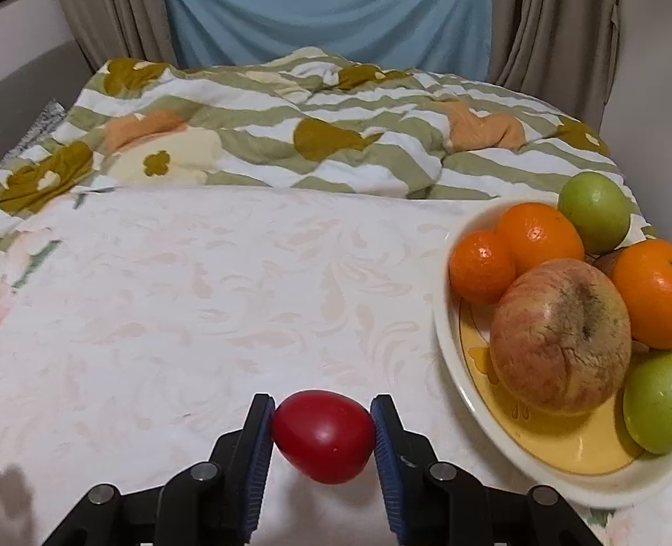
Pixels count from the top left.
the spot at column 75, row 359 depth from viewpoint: 18.3 centimeters
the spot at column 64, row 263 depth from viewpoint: 24.8 centimeters
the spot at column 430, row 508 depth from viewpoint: 6.2 centimeters
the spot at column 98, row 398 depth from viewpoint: 16.5 centimeters
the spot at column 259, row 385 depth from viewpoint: 17.1 centimeters
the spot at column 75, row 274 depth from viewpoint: 23.6 centimeters
